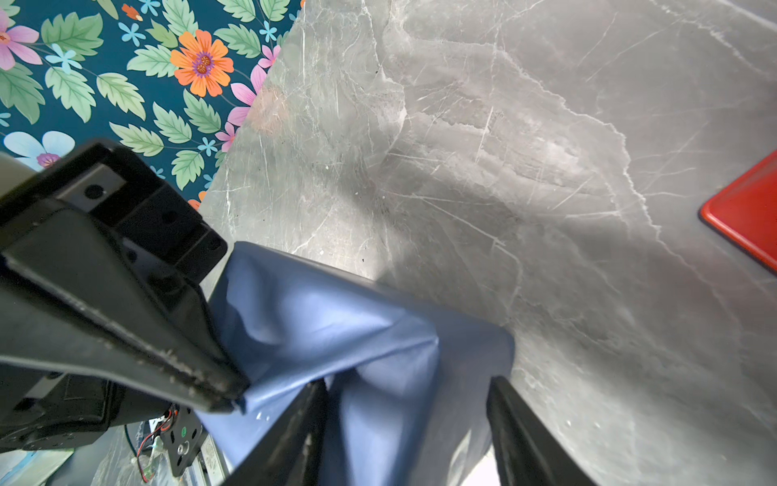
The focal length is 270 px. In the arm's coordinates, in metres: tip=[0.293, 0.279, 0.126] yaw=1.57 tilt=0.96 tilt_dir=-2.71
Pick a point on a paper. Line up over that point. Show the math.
Paper: pixel (314, 320)
Where the gripper would land: (404, 389)
Offset right in the picture: about -0.027 m
Offset up in the picture: about 0.022 m
Picture right, in the arm's axes = (cos(yaw), sin(yaw)) = (cos(1.57), sin(1.57)) = (0.001, 1.000)
Picture up, in the arm's axes = (-sin(yaw), cos(yaw)) = (-1.000, 0.001)
Move = offset right * picture right + offset up * picture up = -0.027 * (0.001, 1.000) + 0.022 * (-1.000, 0.001) = (-0.022, -0.027) m
Target = tip + move = (0.293, 0.279) + (-0.022, -0.027) = (0.271, 0.252) m
Length of the move = sqrt((-0.022)^2 + (-0.027)^2) = 0.035 m
Lined up already (within 0.02 m)? 0.035 >= 0.02, so no
